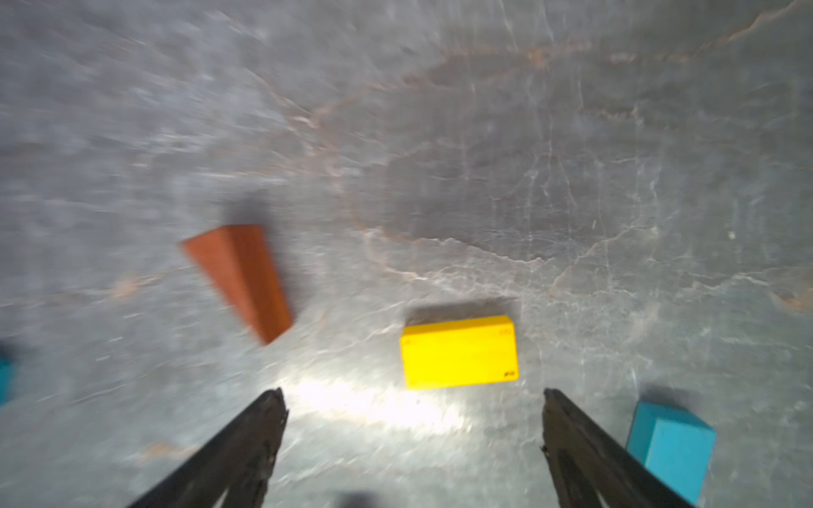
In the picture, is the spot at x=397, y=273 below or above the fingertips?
Above.

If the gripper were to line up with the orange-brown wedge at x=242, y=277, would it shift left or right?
Left.

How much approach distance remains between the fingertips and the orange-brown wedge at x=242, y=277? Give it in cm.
5.7 cm.

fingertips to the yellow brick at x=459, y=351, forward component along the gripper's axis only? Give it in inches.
1.9 in.

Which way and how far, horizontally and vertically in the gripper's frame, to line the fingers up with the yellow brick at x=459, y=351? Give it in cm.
Right by 2.7 cm, down by 2.3 cm.

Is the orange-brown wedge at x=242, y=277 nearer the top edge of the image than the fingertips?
Yes.

